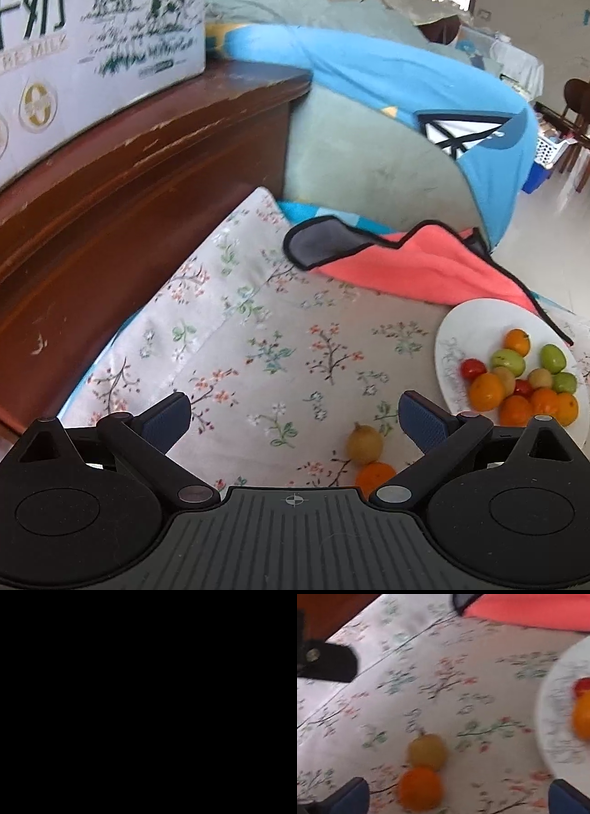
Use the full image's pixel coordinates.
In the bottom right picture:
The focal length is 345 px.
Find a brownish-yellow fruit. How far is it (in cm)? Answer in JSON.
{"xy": [426, 750], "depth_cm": 23.8}
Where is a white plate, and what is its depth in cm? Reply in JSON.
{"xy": [559, 734], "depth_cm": 22.4}
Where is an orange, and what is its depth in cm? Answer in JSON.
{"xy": [421, 788], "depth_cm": 21.7}
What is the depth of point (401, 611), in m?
0.396
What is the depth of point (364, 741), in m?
0.289
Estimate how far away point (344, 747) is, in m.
0.293
